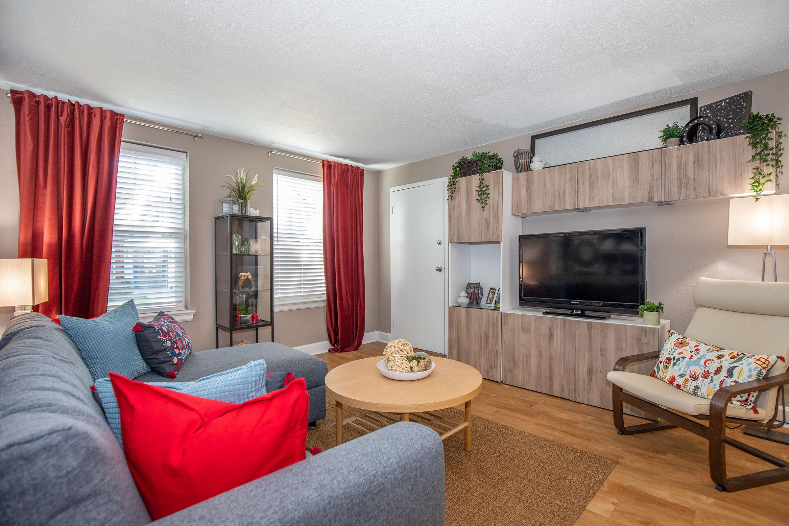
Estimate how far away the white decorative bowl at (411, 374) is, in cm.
224.2
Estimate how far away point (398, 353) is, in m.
2.334
